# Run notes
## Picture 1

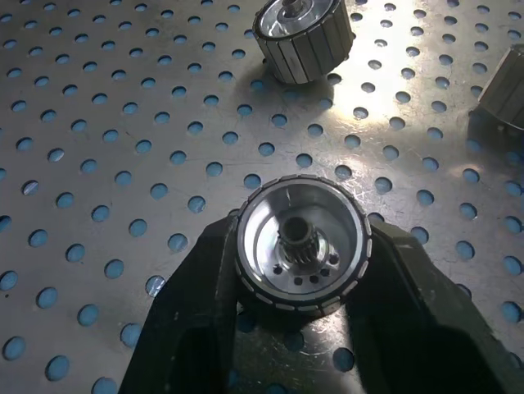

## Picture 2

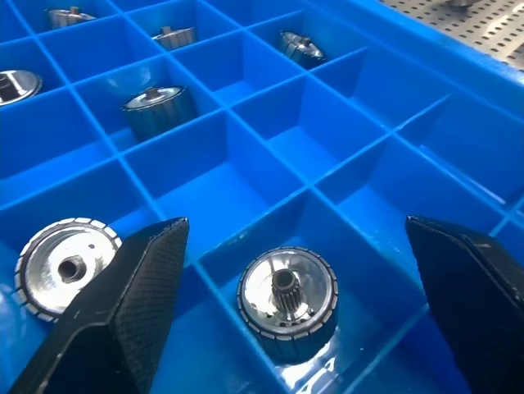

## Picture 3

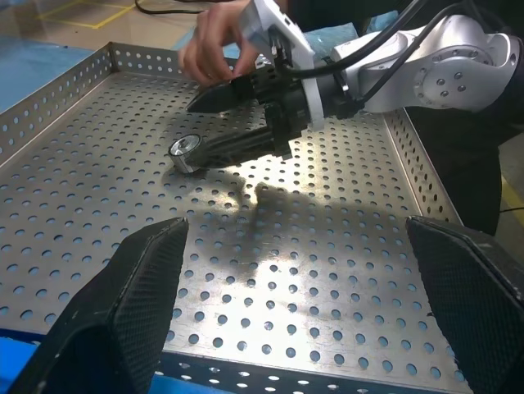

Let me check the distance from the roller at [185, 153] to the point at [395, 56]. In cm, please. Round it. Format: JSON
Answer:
{"estimate_cm": 19}
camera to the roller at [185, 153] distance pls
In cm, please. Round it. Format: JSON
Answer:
{"estimate_cm": 30}
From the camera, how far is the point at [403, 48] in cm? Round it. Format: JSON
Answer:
{"estimate_cm": 24}
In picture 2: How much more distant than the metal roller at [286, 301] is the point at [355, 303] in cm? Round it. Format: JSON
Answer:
{"estimate_cm": 2}
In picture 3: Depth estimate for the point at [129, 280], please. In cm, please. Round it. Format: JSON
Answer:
{"estimate_cm": 7}
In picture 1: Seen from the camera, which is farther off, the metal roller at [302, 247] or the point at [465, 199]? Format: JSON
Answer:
{"estimate": "point at [465, 199]"}
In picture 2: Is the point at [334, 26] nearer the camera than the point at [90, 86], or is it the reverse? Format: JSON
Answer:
{"estimate": "point at [90, 86]"}
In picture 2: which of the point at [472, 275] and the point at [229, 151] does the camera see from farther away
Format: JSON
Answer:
{"estimate": "point at [229, 151]"}
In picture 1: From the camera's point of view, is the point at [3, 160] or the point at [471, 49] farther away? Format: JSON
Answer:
{"estimate": "point at [471, 49]"}
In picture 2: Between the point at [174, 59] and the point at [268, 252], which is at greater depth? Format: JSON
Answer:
{"estimate": "point at [174, 59]"}
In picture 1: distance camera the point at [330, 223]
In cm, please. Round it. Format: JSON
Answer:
{"estimate_cm": 10}
